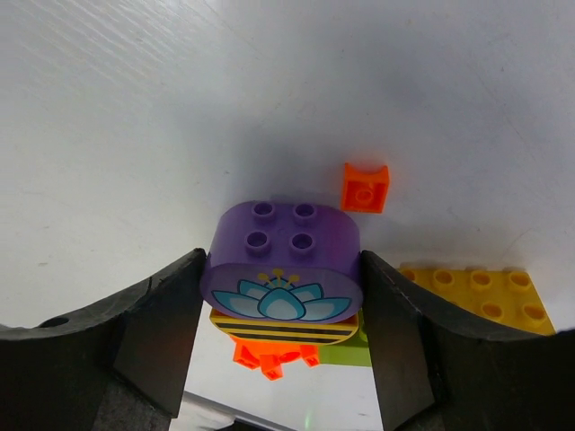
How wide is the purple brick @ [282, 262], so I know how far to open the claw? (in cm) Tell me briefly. Around 5.5 cm, I'd say.
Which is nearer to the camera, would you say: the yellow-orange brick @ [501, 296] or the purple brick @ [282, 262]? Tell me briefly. Looks like the purple brick.
